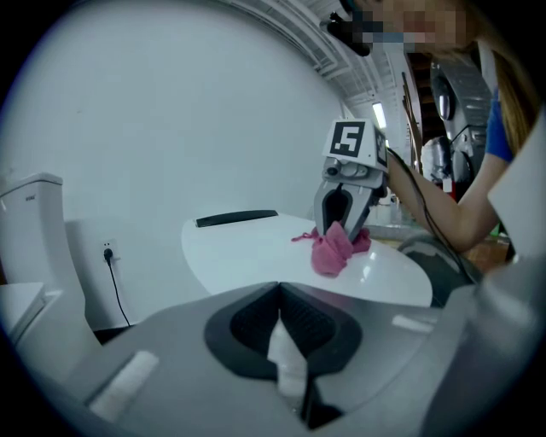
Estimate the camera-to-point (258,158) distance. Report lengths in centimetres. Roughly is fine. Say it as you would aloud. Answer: seventy-four centimetres
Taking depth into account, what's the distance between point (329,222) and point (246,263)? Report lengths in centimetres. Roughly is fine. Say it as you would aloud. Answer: fifteen centimetres
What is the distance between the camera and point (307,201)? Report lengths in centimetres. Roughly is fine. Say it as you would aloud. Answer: one hundred seven centimetres
